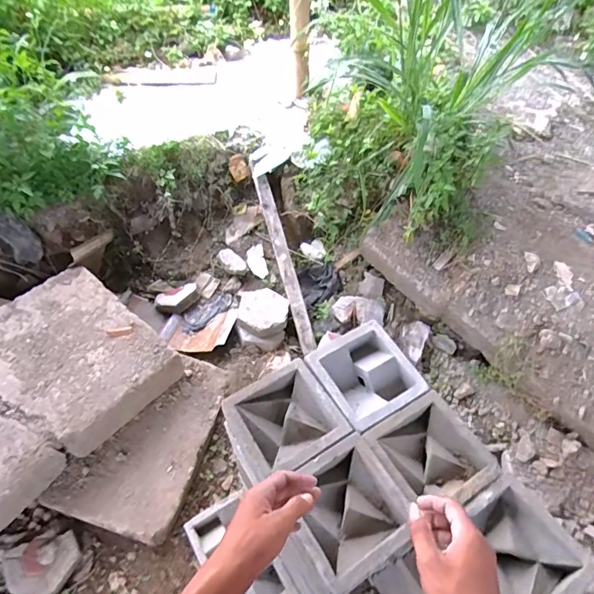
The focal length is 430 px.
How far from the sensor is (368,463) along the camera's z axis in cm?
81.1

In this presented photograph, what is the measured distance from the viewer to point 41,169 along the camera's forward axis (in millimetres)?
1673

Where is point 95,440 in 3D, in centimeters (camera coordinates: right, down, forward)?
(-63.3, 45.1, 134.6)

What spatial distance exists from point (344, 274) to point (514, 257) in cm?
67.4

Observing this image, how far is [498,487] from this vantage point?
811mm

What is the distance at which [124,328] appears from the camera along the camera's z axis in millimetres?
1479

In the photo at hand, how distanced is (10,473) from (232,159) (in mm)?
1498

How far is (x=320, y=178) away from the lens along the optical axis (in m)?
1.828

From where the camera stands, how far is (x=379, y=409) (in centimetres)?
90.3

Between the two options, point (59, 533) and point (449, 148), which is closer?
point (59, 533)

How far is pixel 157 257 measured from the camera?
1971 millimetres

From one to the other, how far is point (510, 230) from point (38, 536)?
1.905 m

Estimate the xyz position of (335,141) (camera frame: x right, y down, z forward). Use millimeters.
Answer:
(165, -673, 1862)

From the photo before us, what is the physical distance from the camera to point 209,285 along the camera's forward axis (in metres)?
1.939

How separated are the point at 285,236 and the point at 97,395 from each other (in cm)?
100.7

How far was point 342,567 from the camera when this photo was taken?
2.456ft

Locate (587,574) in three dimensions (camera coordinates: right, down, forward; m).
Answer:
(0.485, 0.463, 0.716)

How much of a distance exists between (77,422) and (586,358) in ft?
5.299

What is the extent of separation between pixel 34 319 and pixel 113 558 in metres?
0.809

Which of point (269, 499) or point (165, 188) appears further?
point (165, 188)

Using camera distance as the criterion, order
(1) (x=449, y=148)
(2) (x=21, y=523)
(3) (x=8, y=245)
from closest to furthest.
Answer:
(2) (x=21, y=523) < (1) (x=449, y=148) < (3) (x=8, y=245)

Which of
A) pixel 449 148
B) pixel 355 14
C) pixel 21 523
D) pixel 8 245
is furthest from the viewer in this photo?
pixel 355 14

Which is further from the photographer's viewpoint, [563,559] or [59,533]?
[59,533]
